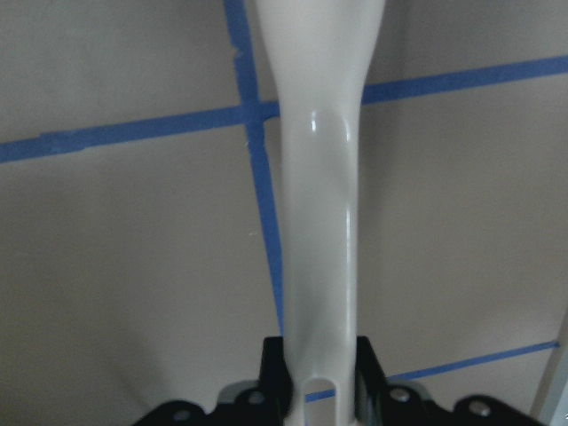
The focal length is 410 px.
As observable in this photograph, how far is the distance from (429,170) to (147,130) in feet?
0.527

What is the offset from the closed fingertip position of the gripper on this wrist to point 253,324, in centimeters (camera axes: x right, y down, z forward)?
(-3.6, 2.0, 12.9)

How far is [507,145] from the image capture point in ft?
0.807

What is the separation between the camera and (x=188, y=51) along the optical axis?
189 millimetres

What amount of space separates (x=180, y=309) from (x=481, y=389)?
29.4cm

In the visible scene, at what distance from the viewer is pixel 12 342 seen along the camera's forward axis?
0.857 feet

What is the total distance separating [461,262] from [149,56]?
0.238 m

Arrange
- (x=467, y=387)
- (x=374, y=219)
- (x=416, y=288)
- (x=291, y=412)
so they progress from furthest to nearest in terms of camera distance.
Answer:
(x=467, y=387) > (x=416, y=288) > (x=374, y=219) > (x=291, y=412)

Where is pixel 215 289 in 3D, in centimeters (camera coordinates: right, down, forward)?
(-4.8, 5.2, 26.6)

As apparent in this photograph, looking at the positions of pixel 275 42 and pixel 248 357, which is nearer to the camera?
pixel 275 42

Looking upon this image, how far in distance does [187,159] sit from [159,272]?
0.256 feet

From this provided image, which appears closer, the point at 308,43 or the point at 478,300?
the point at 308,43

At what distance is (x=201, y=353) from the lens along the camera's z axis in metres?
0.295

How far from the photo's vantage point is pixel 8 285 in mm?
238

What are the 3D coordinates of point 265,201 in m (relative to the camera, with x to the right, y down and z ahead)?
(-0.014, -0.005, 0.238)

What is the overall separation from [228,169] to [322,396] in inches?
5.00

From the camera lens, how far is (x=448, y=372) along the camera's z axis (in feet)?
1.176

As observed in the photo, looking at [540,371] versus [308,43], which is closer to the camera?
[308,43]

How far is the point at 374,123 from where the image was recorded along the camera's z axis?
8.82 inches

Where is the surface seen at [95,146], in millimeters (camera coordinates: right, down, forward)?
(-97, -32, 205)

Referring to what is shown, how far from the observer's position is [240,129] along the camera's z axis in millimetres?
213

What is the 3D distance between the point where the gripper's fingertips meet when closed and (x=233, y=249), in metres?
0.109

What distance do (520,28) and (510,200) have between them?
10.8 centimetres

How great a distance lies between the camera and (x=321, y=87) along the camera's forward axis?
109 millimetres

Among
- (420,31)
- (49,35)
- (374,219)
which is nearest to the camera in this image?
(49,35)

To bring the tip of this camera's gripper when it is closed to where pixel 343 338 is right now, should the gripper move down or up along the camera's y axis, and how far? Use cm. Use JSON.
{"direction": "up", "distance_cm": 2.1}

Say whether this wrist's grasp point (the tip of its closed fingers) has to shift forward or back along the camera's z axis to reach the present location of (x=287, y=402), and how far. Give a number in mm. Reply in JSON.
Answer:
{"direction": "back", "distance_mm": 32}
